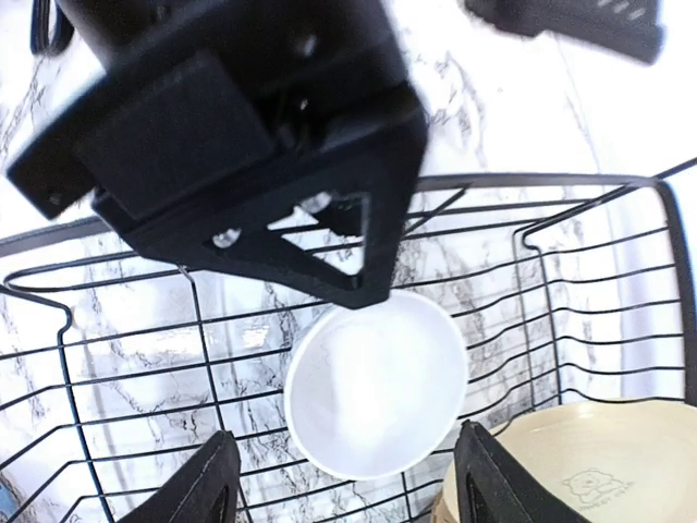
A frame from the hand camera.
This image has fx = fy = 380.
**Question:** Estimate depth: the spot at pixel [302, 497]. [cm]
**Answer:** Around 24.1 centimeters.

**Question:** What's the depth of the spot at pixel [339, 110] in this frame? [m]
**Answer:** Around 0.059 meters.

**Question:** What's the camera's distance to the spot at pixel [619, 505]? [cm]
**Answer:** Around 13.9 centimeters.

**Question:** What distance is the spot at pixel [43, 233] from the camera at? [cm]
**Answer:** Around 8.9 centimeters.

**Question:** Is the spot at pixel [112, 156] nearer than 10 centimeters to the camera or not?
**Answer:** Yes.

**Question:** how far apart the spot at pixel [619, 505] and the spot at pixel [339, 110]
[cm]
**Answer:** Around 24.3 centimeters.

